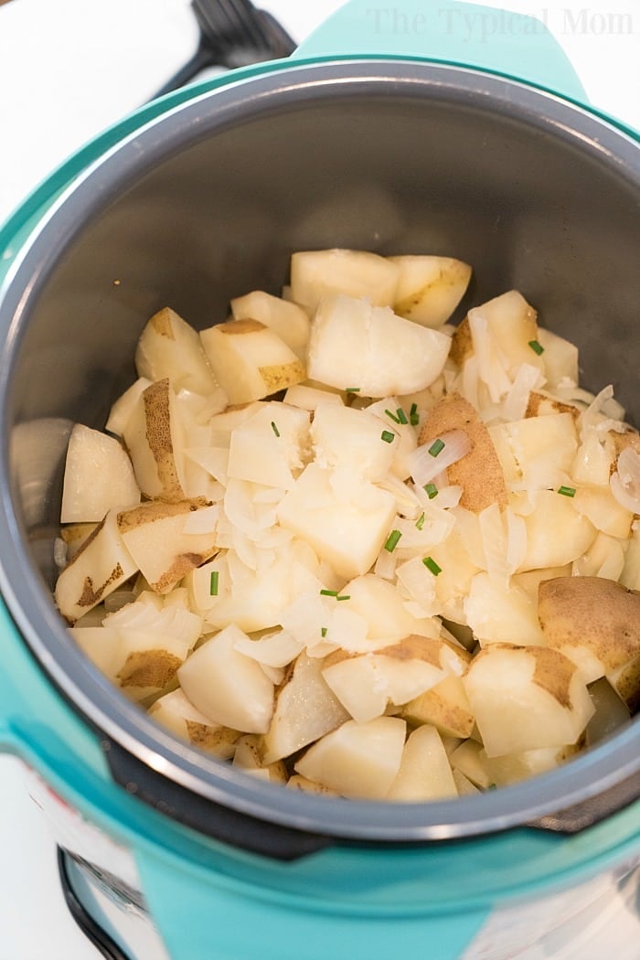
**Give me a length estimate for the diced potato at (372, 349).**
Approx. 5.0 cm.

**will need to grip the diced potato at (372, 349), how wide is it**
Approx. 3.3 cm.

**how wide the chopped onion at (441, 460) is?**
Approx. 1.2 cm.

